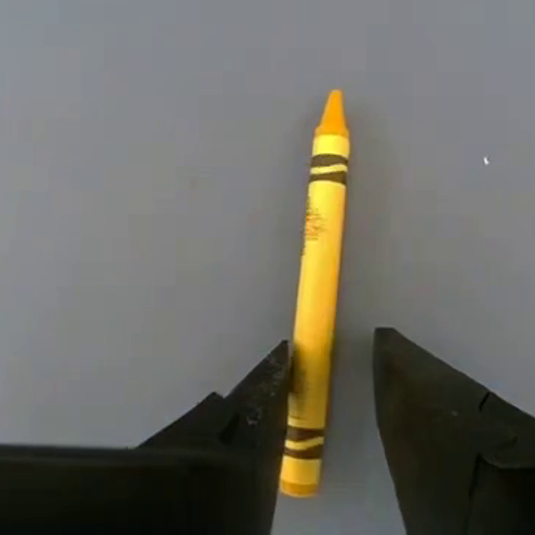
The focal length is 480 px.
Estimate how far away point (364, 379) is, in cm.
11.1
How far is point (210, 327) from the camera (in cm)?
11.6
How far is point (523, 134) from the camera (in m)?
0.114
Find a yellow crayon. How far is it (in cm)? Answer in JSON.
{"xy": [314, 283], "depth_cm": 10.9}
